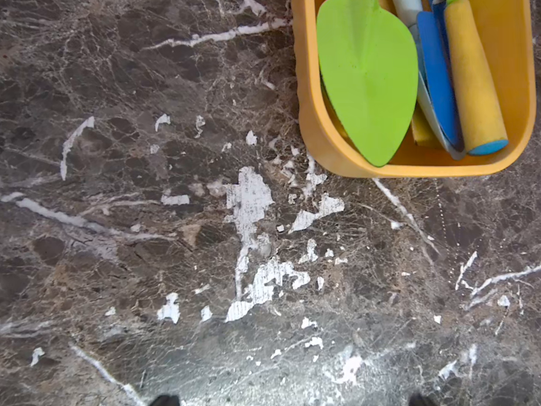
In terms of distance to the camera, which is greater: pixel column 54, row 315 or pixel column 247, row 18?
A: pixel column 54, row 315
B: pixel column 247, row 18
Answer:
B
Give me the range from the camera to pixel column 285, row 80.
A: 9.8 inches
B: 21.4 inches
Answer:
A
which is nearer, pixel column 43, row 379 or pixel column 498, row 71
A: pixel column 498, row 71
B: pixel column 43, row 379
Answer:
B
